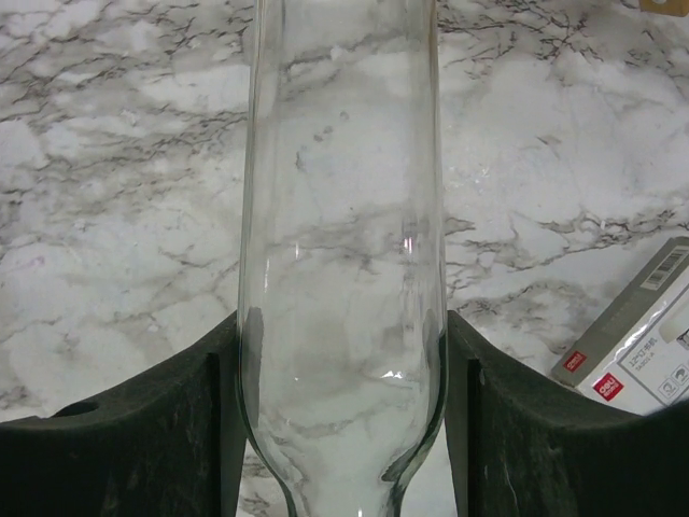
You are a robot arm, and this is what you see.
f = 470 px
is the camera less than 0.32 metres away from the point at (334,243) yes
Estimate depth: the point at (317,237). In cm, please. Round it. 13 centimetres
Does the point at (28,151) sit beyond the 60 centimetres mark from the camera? no
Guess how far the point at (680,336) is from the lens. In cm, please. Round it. 24 centimetres
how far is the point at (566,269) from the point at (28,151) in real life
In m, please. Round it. 0.32 metres
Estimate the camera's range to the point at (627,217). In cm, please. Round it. 27 centimetres
